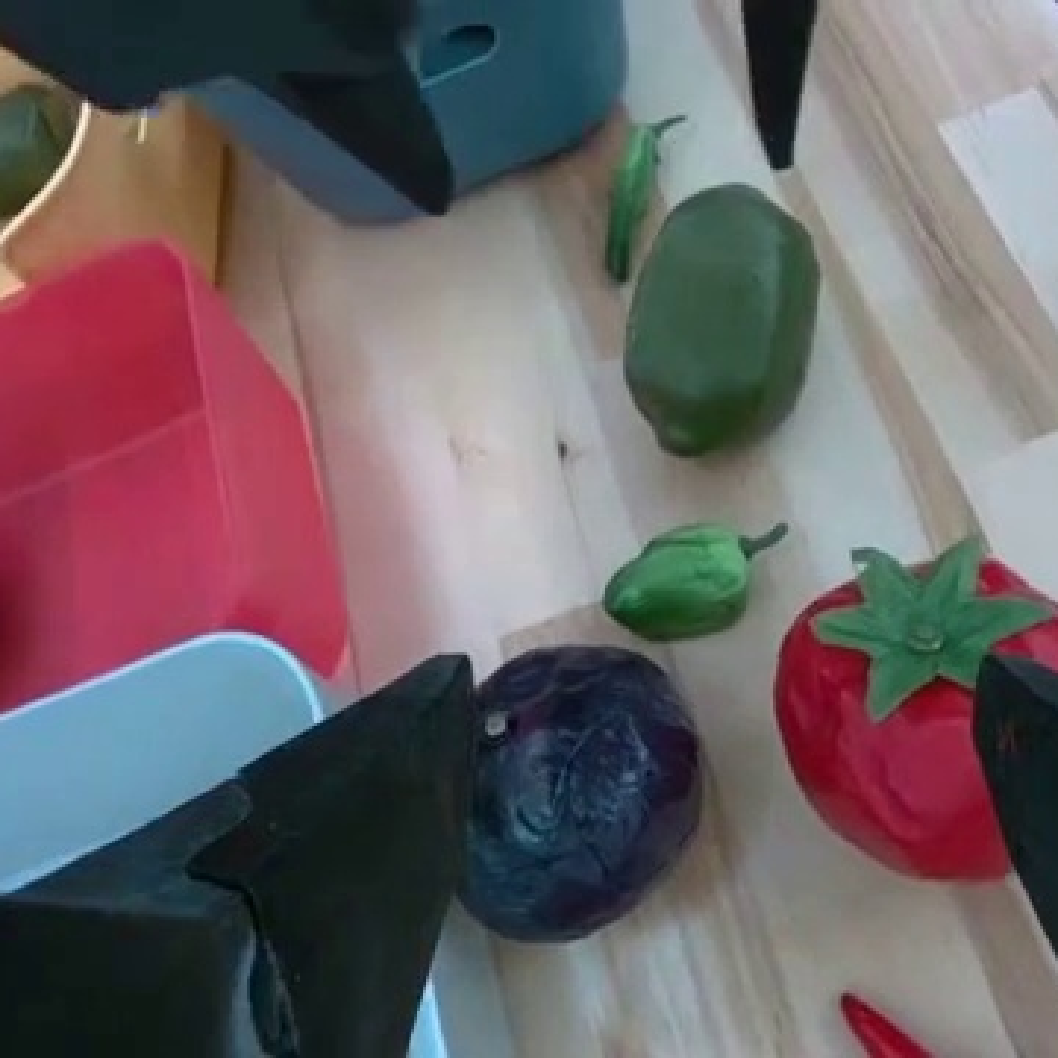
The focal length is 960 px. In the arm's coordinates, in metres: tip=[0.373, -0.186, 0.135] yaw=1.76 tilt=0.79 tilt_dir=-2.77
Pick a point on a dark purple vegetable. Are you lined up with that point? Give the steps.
Dark purple vegetable: pixel (586, 768)
Spot straight below the gripper: (787, 847)
Offset right in the picture ≈ -0.037 m
Offset up in the picture ≈ 0.010 m
Picture right, in the arm's axes = (cos(yaw), sin(yaw)) = (cos(1.76), sin(1.76)) = (-0.188, 0.982)
Picture up, in the arm's axes = (-sin(yaw), cos(yaw)) = (-0.982, -0.188)
Move = offset right * picture right + offset up * picture up = -0.037 * (-0.188, 0.982) + 0.010 * (-0.982, -0.188) = (-0.003, -0.038) m
New position = tip + move = (0.373, -0.186) + (-0.003, -0.038) = (0.370, -0.224) m
Length of the move = sqrt((-0.003)^2 + (-0.038)^2) = 0.038 m
Lined up (within 0.02 m)? 0.038 >= 0.02, so no
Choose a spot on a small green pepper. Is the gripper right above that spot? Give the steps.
Small green pepper: pixel (677, 589)
Spot straight below the gripper: (787, 847)
Offset right in the picture ≈ -0.022 m
Offset up in the picture ≈ 0.061 m
Picture right, in the arm's axes = (cos(yaw), sin(yaw)) = (cos(1.76), sin(1.76)) = (-0.188, 0.982)
Picture up, in the arm's axes = (-sin(yaw), cos(yaw)) = (-0.982, -0.188)
Move = offset right * picture right + offset up * picture up = -0.022 * (-0.188, 0.982) + 0.061 * (-0.982, -0.188) = (-0.056, -0.033) m
New position = tip + move = (0.373, -0.186) + (-0.056, -0.033) = (0.317, -0.219) m
Length of the move = sqrt((-0.056)^2 + (-0.033)^2) = 0.065 m
Lined up (within 0.02 m)? 0.065 >= 0.02, so no
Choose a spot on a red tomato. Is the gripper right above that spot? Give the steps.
Red tomato: pixel (894, 636)
Spot straight below the gripper: (787, 847)
Offset right in the picture ≈ 0.026 m
Offset up in the picture ≈ 0.032 m
Picture right, in the arm's axes = (cos(yaw), sin(yaw)) = (cos(1.76), sin(1.76)) = (-0.188, 0.982)
Picture up, in the arm's axes = (-sin(yaw), cos(yaw)) = (-0.982, -0.188)
Move = offset right * picture right + offset up * picture up = 0.026 * (-0.188, 0.982) + 0.032 * (-0.982, -0.188) = (-0.036, 0.020) m
New position = tip + move = (0.373, -0.186) + (-0.036, 0.020) = (0.337, -0.166) m
Length of the move = sqrt((-0.036)^2 + 0.020^2) = 0.041 m
Lined up (within 0.02 m)? 0.041 >= 0.02, so no
